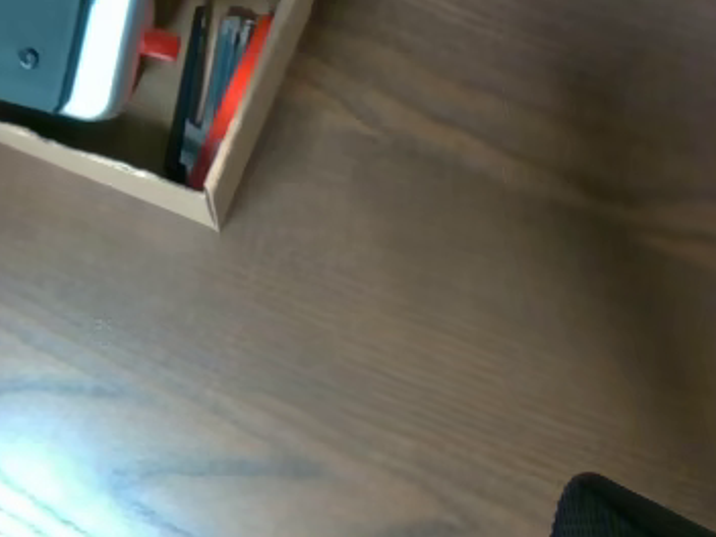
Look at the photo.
For the spot at (29, 5) and the spot at (615, 454), whose distance to the camera is larger? Reply in plain English. As for the spot at (29, 5) and the spot at (615, 454), the farther away is the spot at (615, 454).
The spot at (346, 88) is how far from the camera (cm)? Reply in plain English. The distance from the camera to the spot at (346, 88) is 37.3cm.
Less than 30cm between the lens and the spot at (444, 267)? No
Guess how far the spot at (420, 159) is from the lens. Use cm. Reply in plain English. The spot at (420, 159) sits 37.6cm from the camera.
So how far away from us is the spot at (607, 330) in this picture (cm)? Reply in plain English. The distance between the lens and the spot at (607, 330) is 38.5cm.
If you stretched a string from the spot at (232, 511) straight to the spot at (420, 159), how long would it be (cm)? Reply in plain English. The spot at (232, 511) and the spot at (420, 159) sit about 21.5cm from each other.
